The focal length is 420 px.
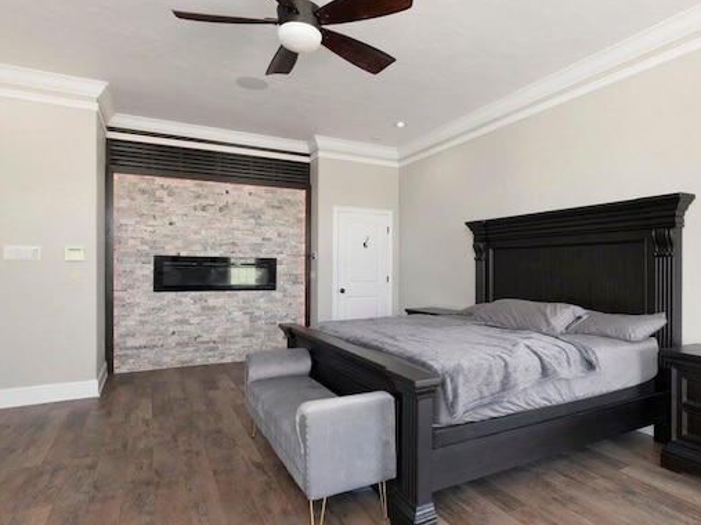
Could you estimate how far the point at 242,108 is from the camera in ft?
15.5

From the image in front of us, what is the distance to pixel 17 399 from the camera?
397 centimetres

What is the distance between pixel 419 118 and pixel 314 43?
266 cm

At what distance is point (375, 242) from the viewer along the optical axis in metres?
6.07

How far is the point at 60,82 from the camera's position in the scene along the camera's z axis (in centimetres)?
403

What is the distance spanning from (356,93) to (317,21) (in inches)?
72.0

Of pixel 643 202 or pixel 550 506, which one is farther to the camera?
pixel 643 202

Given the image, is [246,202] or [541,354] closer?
[541,354]

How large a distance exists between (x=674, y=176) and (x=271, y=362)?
3.19 meters

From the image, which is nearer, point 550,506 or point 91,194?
point 550,506

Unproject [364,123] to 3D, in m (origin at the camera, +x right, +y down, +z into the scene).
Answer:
(0.18, -1.65, 5.08)

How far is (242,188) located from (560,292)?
13.4 feet

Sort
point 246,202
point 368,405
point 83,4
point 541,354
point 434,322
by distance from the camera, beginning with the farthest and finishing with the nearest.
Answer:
point 246,202
point 434,322
point 83,4
point 541,354
point 368,405

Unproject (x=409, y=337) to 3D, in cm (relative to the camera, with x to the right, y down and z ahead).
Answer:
(41, 51, 284)

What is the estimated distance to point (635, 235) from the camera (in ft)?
10.1

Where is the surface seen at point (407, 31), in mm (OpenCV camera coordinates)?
(418, -1677, 3079)

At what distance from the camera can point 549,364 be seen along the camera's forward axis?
91.9 inches

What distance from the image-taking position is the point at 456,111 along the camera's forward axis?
4.61 metres

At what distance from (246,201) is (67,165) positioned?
2.06 meters

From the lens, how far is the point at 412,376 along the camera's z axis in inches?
75.5

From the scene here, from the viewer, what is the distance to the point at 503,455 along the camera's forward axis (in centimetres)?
220

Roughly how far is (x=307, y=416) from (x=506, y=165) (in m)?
3.47

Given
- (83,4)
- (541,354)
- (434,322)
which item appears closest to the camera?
(541,354)
